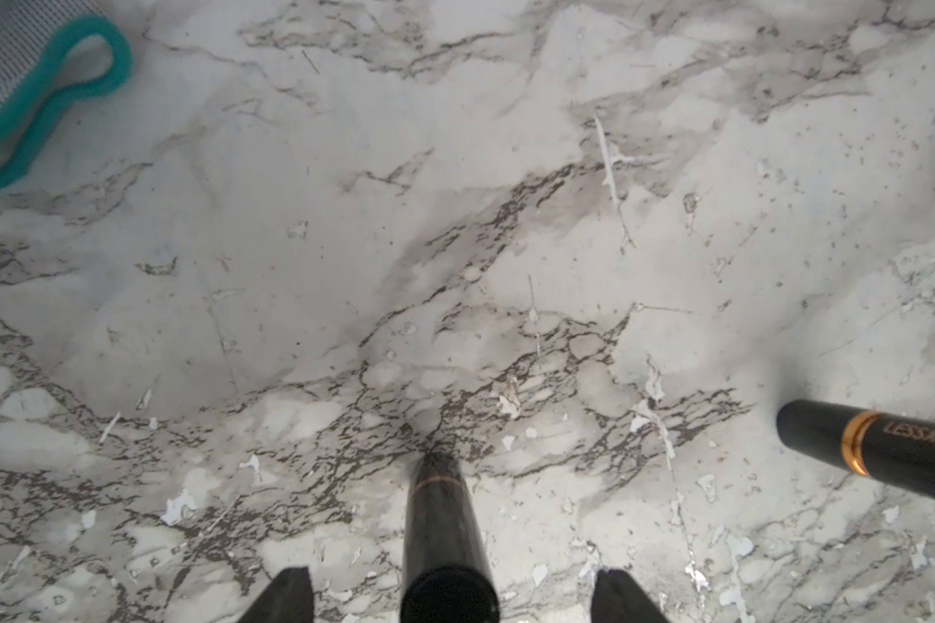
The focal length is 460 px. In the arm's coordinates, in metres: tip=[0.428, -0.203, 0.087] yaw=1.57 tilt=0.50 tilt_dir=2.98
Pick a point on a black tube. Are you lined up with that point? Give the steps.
Black tube: at (448, 602)
Where the gripper would land: (448, 587)
Offset right in the picture ~ 0.000 m
Offset up in the picture ~ -0.003 m
Picture right, in the arm's axes = (cos(yaw), sin(yaw)) = (cos(1.57), sin(1.57)) = (0.001, 1.000)
Picture up, in the arm's axes = (-sin(yaw), cos(yaw)) = (-1.000, 0.001)
Move = offset right * picture right + offset up * picture up = 0.000 * (0.001, 1.000) + (-0.003) * (-1.000, 0.001) = (0.003, 0.000) m
Goal = tip + move = (0.428, -0.203) + (0.003, 0.000) = (0.431, -0.203) m
Distance to move = sqrt(0.003**2 + 0.000**2) = 0.003 m
Lined up (within 0.02 m)? 0.003 < 0.02, so yes
